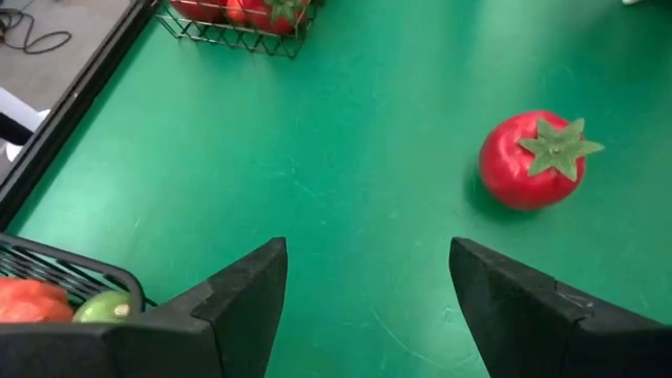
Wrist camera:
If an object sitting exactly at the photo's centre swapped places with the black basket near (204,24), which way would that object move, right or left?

left

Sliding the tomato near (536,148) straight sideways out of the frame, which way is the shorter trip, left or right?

right

